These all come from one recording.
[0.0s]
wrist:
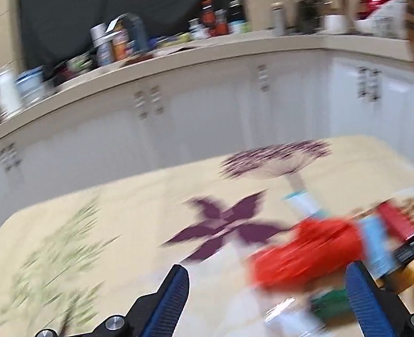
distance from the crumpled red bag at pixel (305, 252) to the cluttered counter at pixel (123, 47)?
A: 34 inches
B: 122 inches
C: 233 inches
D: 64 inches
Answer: D: 64 inches
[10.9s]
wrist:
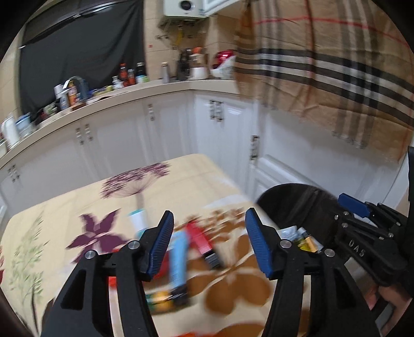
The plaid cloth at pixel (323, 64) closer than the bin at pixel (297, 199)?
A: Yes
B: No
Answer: A: Yes
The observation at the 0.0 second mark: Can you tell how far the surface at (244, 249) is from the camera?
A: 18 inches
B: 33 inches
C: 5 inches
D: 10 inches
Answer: D: 10 inches
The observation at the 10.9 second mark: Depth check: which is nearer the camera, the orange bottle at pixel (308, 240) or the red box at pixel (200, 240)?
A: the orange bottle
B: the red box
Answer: B: the red box
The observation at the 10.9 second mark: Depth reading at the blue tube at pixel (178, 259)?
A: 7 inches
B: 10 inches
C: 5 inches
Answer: A: 7 inches
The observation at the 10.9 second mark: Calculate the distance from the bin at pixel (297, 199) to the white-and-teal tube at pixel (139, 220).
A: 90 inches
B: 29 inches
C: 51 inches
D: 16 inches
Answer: D: 16 inches
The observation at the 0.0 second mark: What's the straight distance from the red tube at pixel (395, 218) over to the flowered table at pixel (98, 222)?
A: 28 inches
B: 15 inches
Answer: B: 15 inches
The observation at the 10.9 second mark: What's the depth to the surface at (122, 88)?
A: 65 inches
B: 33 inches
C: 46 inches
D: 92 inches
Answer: C: 46 inches
